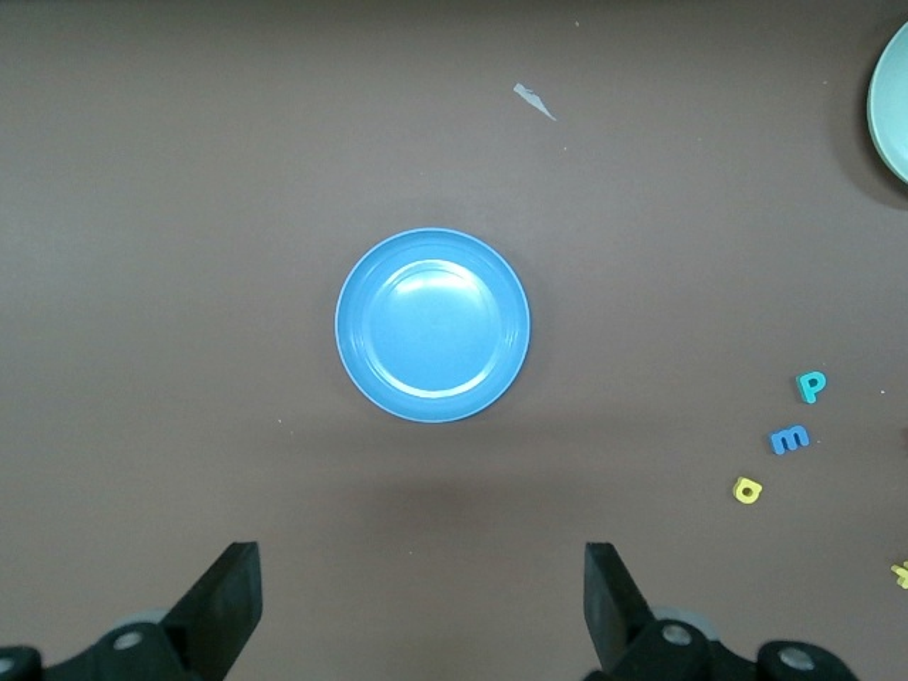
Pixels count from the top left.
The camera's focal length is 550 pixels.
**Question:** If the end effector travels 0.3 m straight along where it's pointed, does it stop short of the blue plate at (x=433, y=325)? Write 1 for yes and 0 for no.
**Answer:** 1

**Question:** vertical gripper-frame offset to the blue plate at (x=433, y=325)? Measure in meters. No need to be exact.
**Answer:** up: 0.05

